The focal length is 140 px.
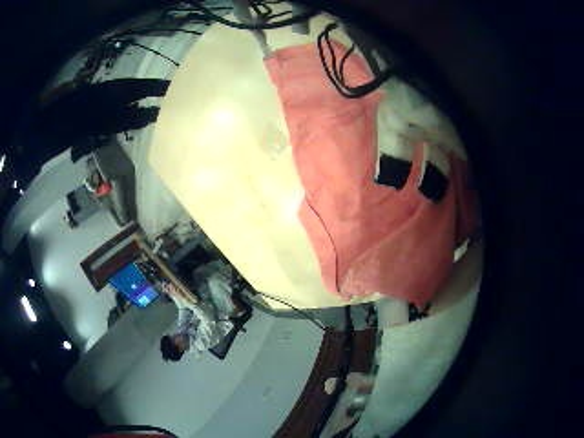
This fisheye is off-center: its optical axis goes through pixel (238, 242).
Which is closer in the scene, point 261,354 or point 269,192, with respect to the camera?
point 269,192

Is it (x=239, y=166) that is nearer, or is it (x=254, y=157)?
(x=254, y=157)

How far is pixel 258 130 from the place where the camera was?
0.637ft

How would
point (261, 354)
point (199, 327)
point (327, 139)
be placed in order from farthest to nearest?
point (261, 354) → point (199, 327) → point (327, 139)

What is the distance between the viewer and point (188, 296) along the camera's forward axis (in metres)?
1.010

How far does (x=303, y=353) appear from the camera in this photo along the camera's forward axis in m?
1.166

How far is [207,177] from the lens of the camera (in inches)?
12.53

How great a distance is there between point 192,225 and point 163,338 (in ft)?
4.698

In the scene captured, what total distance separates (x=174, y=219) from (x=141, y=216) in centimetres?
176.2

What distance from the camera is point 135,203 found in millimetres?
2818

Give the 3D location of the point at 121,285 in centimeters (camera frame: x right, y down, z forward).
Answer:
(-133.8, 48.9, 121.0)

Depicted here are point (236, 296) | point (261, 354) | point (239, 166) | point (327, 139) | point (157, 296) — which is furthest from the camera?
point (157, 296)

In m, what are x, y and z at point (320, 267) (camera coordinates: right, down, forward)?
(0.193, 0.058, 0.291)

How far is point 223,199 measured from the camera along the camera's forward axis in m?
0.333

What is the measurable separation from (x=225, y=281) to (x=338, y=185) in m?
1.186

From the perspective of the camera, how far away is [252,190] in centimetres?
27.6

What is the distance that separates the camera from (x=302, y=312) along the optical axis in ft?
1.287

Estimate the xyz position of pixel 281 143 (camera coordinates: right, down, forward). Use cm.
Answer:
(7.2, -16.6, 19.0)

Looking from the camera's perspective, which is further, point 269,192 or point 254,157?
point 269,192

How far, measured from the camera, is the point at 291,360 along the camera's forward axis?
1177mm

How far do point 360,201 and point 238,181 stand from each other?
0.231m

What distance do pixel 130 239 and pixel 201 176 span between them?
4163mm

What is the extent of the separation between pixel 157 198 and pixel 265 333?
109.11 inches
